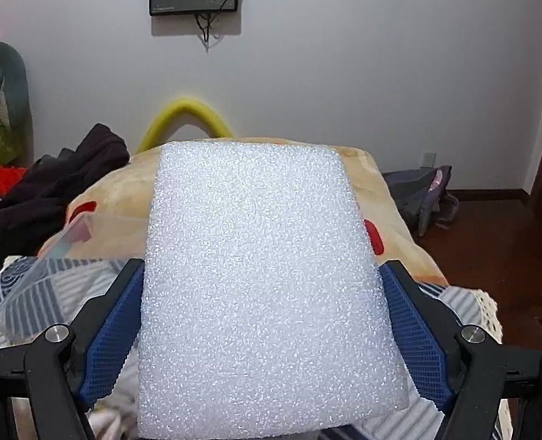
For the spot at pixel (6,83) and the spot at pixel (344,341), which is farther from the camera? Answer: spot at pixel (6,83)
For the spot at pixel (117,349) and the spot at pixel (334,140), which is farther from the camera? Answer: spot at pixel (334,140)
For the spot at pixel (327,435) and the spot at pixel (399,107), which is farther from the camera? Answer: spot at pixel (399,107)
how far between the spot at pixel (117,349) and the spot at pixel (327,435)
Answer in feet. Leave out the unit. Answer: 0.6
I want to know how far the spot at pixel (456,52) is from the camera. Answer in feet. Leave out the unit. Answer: 4.5
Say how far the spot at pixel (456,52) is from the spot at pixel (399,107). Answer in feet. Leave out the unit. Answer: 1.4
